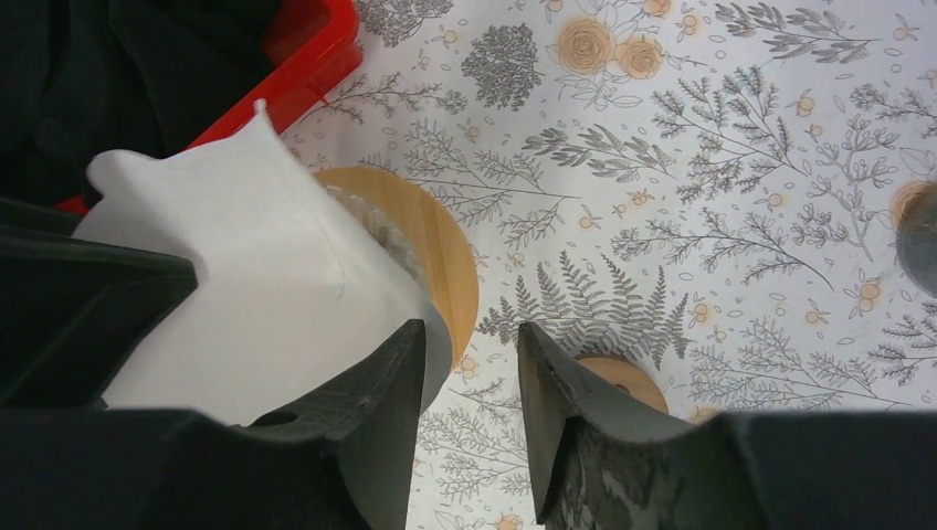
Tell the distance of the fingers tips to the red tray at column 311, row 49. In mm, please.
224
